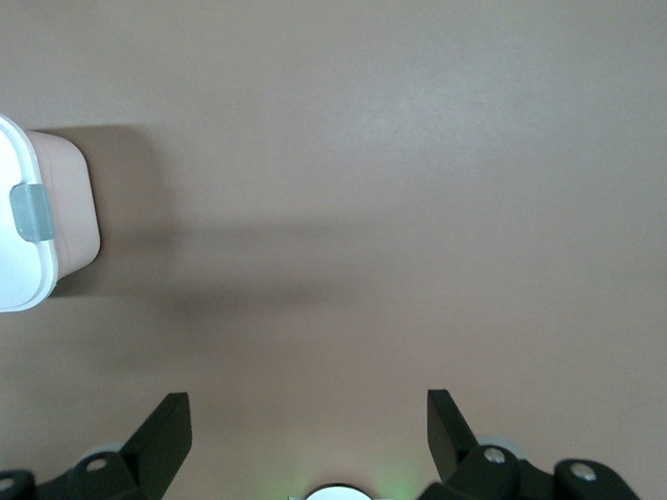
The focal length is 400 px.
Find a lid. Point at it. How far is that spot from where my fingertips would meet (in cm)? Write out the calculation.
Where the fingertips would meet: pixel (309, 398), depth ~ 16.4 cm
Lid: pixel (28, 260), depth ~ 46.8 cm
Ahead = object depth - fingertip depth = 46.8 - 16.4 = 30.4 cm
Right of the fingertips ~ -35.0 cm
Down from the fingertips ~ -4.9 cm
Total distance = sqrt(ahead**2 + right**2 + down**2) = sqrt(30.4**2 + (-35.0)**2 + (-4.9)**2) = 46.6 cm
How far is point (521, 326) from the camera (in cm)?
60.8
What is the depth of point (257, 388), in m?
0.659
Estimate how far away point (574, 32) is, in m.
0.517
